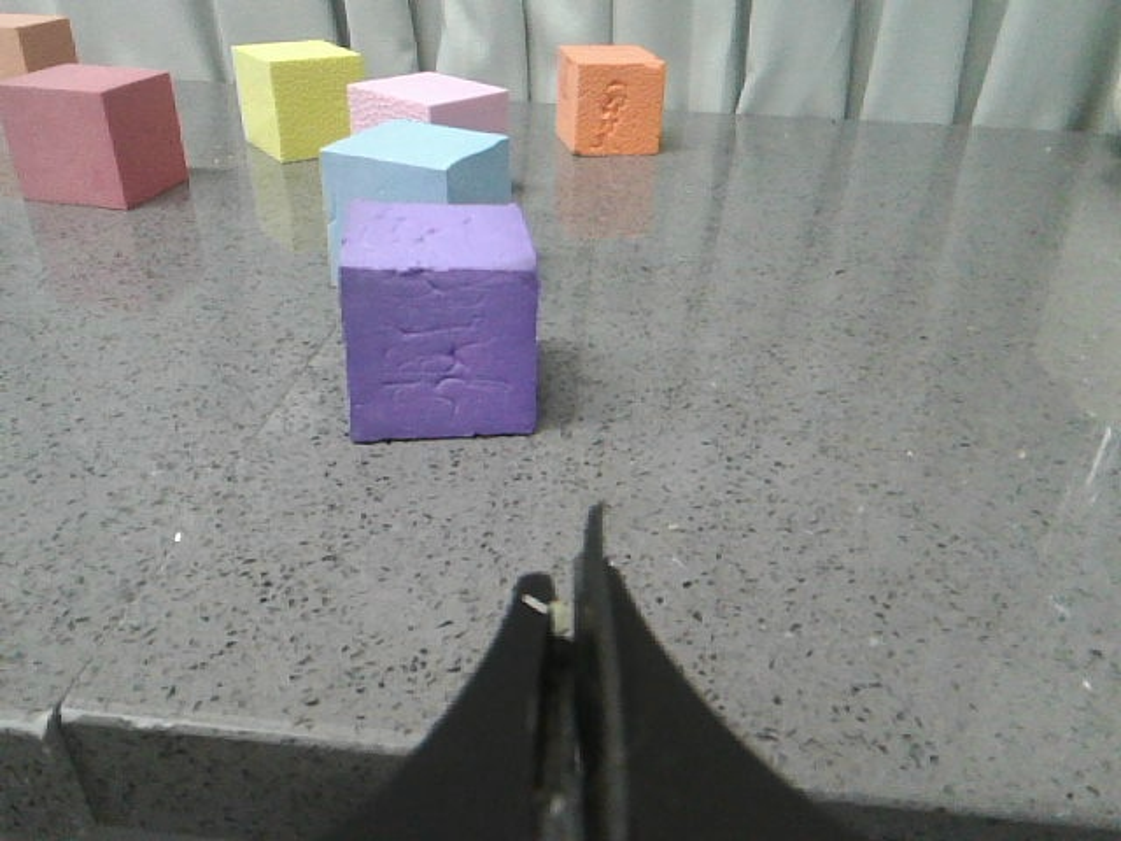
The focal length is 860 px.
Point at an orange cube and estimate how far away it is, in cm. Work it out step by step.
Location: (608, 83)
Edges: (557, 100), (662, 100)
Apparent span = 662 − 557 = 105 px
True span ≈ 7.5 cm
Depth = focal length × true span / apparent span = 860 × 7.5 / 105 = 61.4 cm
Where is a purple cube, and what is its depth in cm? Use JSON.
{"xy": [438, 279], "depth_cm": 25.0}
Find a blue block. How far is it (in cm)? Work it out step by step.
Location: (403, 162)
Edges: (325, 215), (505, 135)
Apparent span = √((505 − 325)² + (215 − 135)²) = 197 px
True span ≈ 8.4 cm
Depth = focal length × true span / apparent span = 860 × 8.4 / 197 = 36.7 cm
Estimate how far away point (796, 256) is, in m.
0.433
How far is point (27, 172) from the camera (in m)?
0.453
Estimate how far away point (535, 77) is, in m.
0.724
